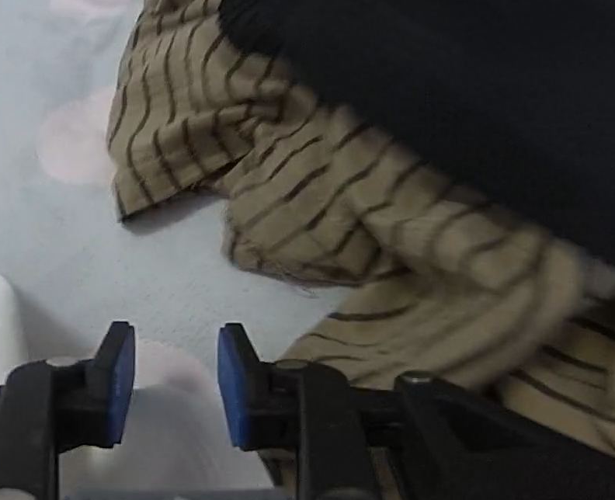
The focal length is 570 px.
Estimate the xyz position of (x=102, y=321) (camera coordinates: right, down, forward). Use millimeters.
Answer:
(-74, 27, 204)

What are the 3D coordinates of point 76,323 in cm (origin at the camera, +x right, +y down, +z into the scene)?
(-8.5, 2.8, 20.5)

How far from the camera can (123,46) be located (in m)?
0.305

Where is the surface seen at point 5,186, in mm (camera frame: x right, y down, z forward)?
(-142, -29, 249)

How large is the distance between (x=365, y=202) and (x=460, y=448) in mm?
102

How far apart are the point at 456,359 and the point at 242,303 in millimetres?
86

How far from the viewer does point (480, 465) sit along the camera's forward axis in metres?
0.069

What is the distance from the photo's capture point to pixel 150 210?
0.232 meters

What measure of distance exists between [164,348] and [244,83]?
0.098 m

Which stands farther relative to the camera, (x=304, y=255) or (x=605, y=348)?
(x=304, y=255)

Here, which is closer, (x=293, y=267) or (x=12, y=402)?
(x=12, y=402)

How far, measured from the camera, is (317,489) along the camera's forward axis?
65 mm

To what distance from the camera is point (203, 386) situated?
0.187 m

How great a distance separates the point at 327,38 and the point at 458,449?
0.125m

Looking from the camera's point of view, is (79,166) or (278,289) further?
(79,166)

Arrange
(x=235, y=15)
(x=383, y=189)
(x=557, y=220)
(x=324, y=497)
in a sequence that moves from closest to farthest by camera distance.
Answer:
1. (x=324, y=497)
2. (x=557, y=220)
3. (x=383, y=189)
4. (x=235, y=15)

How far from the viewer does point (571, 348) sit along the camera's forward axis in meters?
0.151

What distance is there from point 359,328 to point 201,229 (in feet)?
0.267

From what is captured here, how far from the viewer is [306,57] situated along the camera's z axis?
6.61 inches

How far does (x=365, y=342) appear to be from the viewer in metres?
0.170

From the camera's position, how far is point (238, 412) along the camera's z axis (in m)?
0.095

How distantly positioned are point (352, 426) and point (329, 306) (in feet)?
0.397

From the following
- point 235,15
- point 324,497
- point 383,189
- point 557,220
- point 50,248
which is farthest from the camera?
point 50,248
